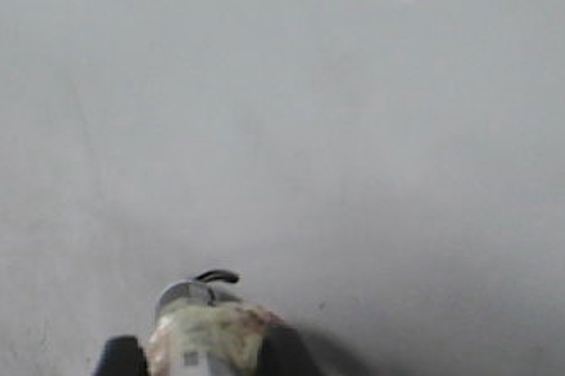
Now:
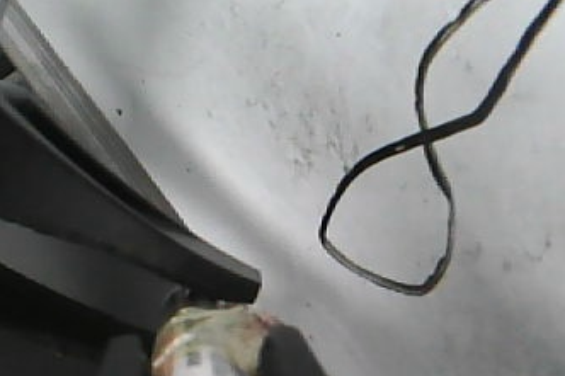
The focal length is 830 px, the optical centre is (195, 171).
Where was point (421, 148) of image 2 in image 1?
out of view
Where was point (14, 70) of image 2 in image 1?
out of view
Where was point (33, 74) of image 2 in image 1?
out of view
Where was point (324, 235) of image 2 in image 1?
out of view
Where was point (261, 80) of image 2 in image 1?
out of view
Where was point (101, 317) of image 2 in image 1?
out of view
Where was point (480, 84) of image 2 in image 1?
out of view
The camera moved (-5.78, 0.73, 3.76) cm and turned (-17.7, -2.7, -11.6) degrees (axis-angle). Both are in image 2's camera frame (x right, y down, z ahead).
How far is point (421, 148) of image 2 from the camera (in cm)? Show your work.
In image 1: out of view, so can't triangulate
Depth ≈ 19.6 cm
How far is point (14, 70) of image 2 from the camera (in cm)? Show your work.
In image 1: out of view, so can't triangulate
Depth ≈ 32.5 cm
